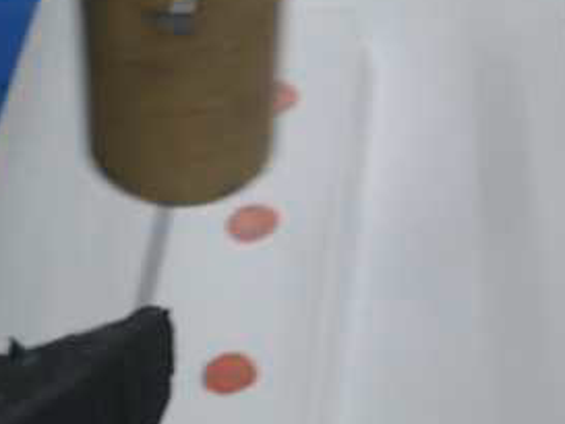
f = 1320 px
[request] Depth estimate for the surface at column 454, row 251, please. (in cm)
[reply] 44.0 centimetres
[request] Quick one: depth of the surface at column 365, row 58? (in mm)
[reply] 512 millimetres
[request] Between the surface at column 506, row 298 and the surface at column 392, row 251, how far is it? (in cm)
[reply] 4.4 centimetres
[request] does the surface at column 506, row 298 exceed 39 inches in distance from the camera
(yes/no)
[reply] no
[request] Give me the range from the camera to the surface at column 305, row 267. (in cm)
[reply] 42.3 centimetres
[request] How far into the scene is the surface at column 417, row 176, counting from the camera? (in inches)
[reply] 18.4 inches
